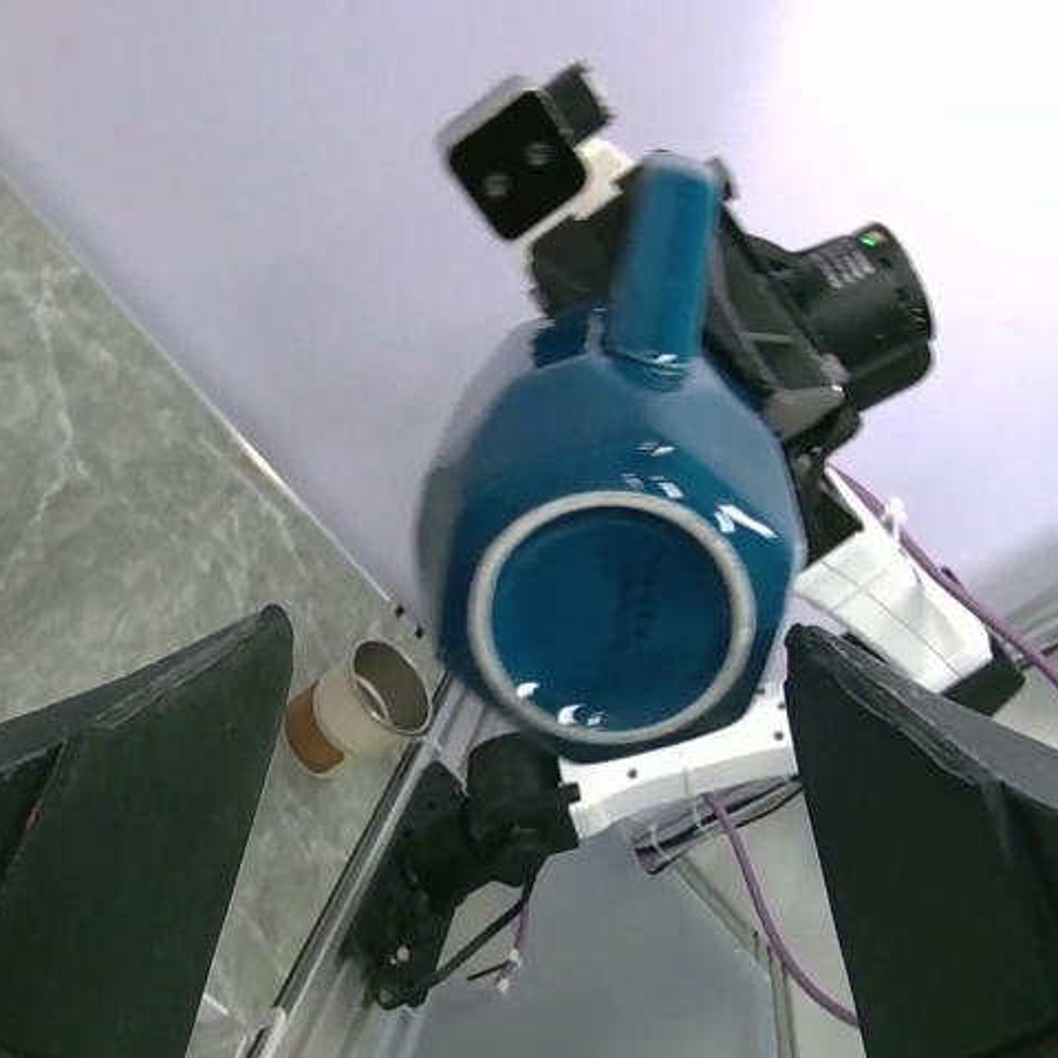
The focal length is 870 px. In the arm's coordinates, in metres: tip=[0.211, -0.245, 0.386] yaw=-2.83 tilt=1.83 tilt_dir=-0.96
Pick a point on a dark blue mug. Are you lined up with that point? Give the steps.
Dark blue mug: pixel (609, 534)
Spot straight below the gripper: (535, 637)
Gap right in the picture ≈ -0.006 m, ignoring height (the point only appears right of the landing spot because of the viewpoint)
Gap up in the picture ≈ 0.001 m
Picture right, in the arm's axes = (cos(yaw), sin(yaw)) = (cos(-2.83), sin(-2.83)) = (-0.952, -0.307)
Picture up, in the arm's axes = (-sin(yaw), cos(yaw)) = (0.307, -0.952)
Move = gap right × picture right + gap up × picture up = -0.006 × (-0.952, -0.307) + 0.001 × (0.307, -0.952) = (0.006, 0.001) m
Goal = tip + move = (0.211, -0.245) + (0.006, 0.001) = (0.217, -0.244) m
Length of the move = √(0.006² + 0.001²) = 0.006 m
Lined up (within 0.02 m)? 0.006 < 0.02, so yes
